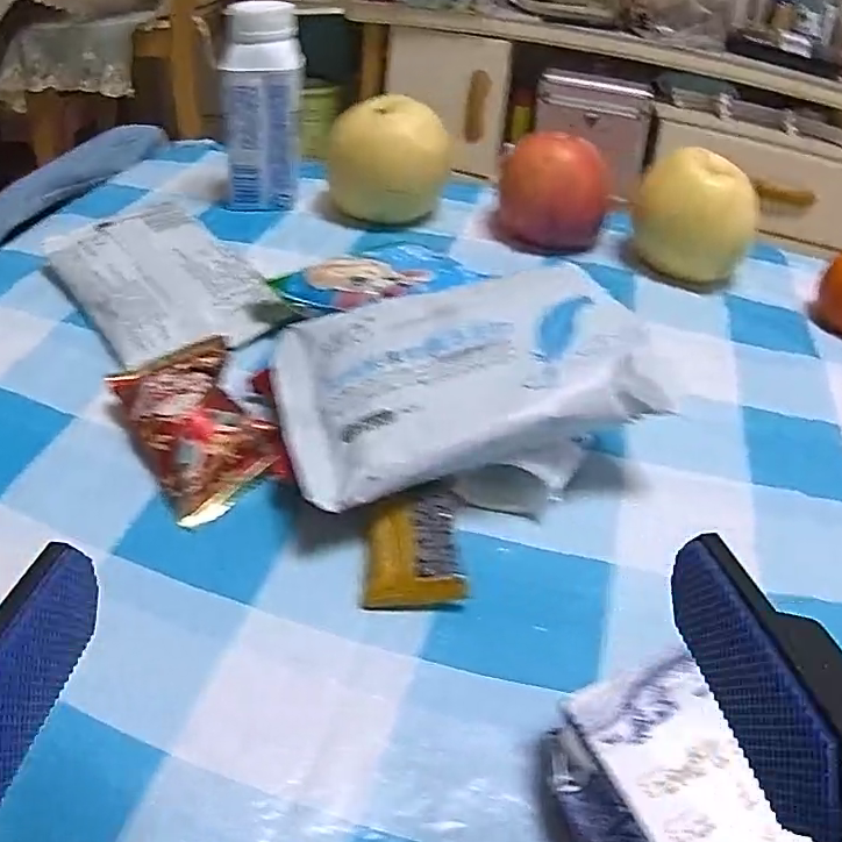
1. open gripper how much for the yellow apple near 387,147, in mm? Just the number.
78
2. How much distance separates the camera from the red apple near 556,178, in mm? Just the number.
403
